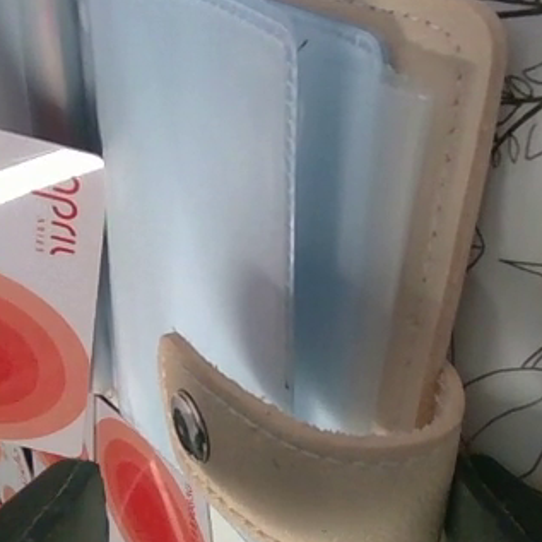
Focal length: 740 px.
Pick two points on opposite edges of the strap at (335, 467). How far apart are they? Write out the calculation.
Physical span: about 3.6 cm
Opposite edges: (175, 449), (450, 480)
Span in pixels = sqrt((450 - 175)^2 + (480 - 449)^2) = 277 px
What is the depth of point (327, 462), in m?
0.081
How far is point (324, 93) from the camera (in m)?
0.081
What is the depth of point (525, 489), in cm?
7.8
